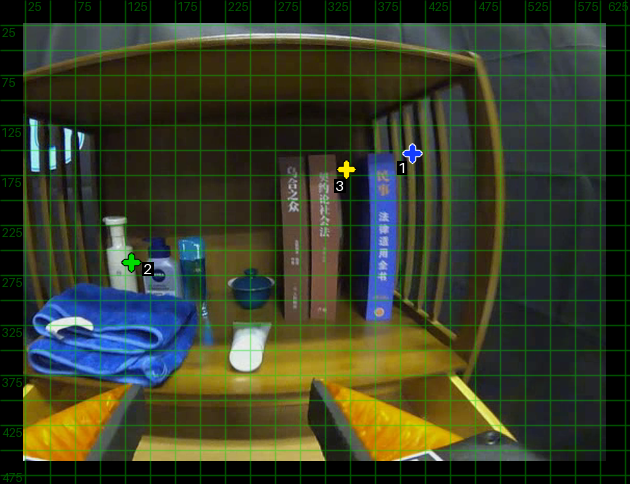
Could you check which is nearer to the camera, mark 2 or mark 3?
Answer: mark 2
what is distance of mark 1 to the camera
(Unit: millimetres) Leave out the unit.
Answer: 491
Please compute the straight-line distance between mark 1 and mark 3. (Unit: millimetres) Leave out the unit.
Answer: 167
